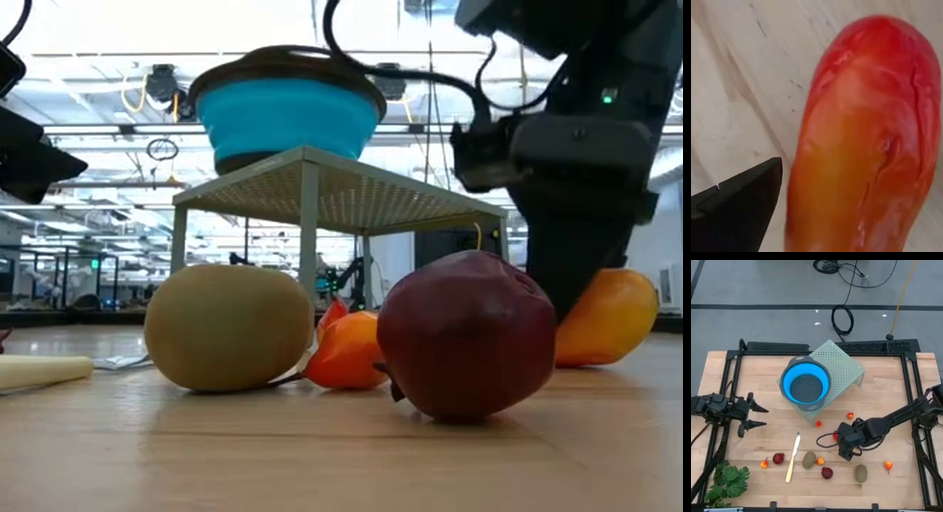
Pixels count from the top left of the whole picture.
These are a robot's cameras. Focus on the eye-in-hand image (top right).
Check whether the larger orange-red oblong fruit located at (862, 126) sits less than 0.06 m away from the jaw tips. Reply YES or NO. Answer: YES
